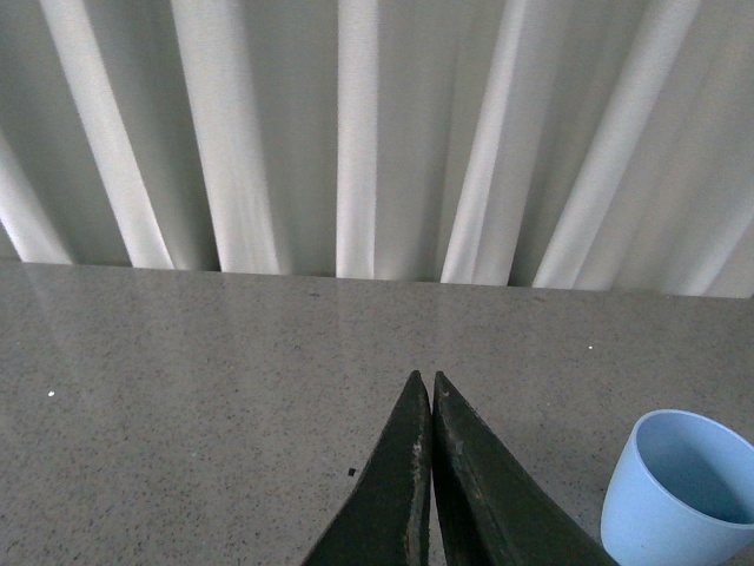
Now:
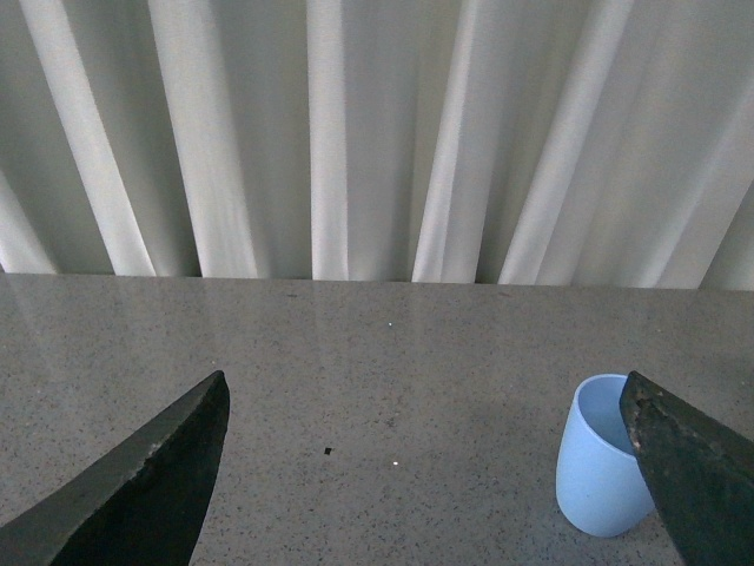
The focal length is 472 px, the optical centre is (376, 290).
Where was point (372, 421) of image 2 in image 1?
hidden
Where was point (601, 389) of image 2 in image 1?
[663, 427]
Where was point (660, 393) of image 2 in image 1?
on the gripper
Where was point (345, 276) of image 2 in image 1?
[371, 275]
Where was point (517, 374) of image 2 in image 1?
[555, 390]
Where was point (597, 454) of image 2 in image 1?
[659, 505]
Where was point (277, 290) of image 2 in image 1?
[299, 288]
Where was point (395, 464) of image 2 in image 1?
hidden
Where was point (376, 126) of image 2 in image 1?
[410, 117]
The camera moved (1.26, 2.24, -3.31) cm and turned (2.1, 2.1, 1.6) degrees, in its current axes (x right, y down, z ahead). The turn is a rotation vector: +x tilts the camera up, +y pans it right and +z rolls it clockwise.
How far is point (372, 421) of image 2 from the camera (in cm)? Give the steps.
Same point in image 1: hidden, so can't triangulate
Estimated depth ~ 43.0 cm
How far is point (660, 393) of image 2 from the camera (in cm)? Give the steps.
Same point in image 1: it moves with the camera, so can't triangulate
Estimated depth ~ 8.8 cm
